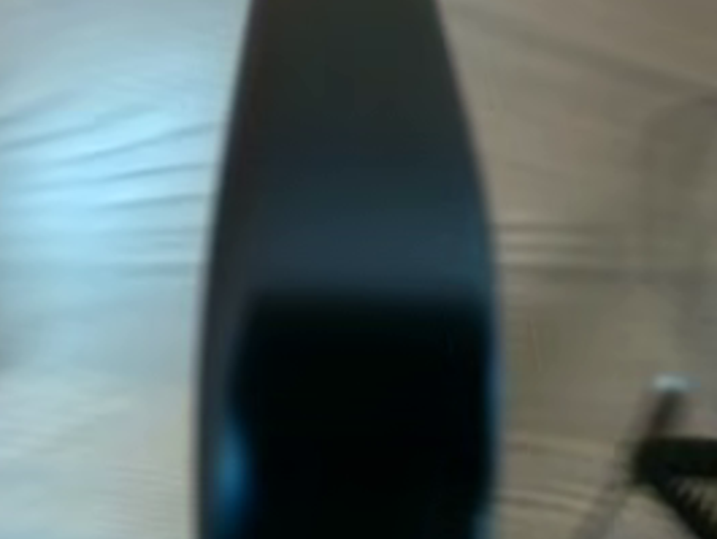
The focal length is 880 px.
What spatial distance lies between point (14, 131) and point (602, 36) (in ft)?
1.08

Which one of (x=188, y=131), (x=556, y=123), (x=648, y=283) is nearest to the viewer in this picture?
(x=188, y=131)

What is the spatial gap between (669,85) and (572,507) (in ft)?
0.84

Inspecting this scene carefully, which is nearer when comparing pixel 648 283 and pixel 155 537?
pixel 155 537

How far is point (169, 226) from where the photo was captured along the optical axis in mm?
388

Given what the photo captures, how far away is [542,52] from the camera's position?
488 millimetres

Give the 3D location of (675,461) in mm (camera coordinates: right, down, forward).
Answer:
(126, 77, 369)

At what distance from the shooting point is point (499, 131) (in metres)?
0.48

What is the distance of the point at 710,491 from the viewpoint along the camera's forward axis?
1.171 feet

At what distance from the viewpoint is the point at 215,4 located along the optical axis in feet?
1.28

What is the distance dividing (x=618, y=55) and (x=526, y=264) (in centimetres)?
13.4

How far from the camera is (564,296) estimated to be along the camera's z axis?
0.51 metres

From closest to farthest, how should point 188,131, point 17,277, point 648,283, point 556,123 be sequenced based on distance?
point 17,277
point 188,131
point 556,123
point 648,283

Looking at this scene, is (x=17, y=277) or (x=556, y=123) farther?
(x=556, y=123)

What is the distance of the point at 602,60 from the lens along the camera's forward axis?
0.51 meters

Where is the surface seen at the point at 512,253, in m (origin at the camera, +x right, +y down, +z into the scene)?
(0.082, -0.009, 0.491)

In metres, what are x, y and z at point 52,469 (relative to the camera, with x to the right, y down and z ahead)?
(-0.133, 0.087, 0.371)

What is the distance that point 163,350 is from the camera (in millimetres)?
392

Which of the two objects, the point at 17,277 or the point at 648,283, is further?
the point at 648,283

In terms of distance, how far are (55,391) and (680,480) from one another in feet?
0.85

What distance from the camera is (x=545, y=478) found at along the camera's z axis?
0.52 metres

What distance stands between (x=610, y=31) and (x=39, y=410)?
0.37m

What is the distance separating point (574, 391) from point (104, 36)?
12.94 inches
